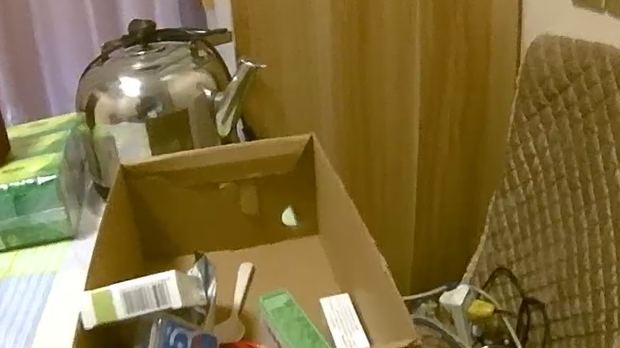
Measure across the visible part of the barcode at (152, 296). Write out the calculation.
True size ≈ 3.5 cm
Opposite edges: (119, 303), (170, 293)
Size in pixels = √((170 − 119)² + (303 − 293)²) = 52 px
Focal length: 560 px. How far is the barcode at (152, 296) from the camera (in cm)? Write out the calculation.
Depth = focal length × true size ÷ size in pixels = 560 × 3.5 ÷ 52 = 37.7 cm
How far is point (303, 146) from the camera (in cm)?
58.2
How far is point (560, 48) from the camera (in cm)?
69.1
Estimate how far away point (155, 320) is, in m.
0.363
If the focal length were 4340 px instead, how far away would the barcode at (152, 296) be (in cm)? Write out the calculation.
Depth = focal length × true size ÷ size in pixels = 4340 × 3.5 ÷ 52 = 292.1 cm
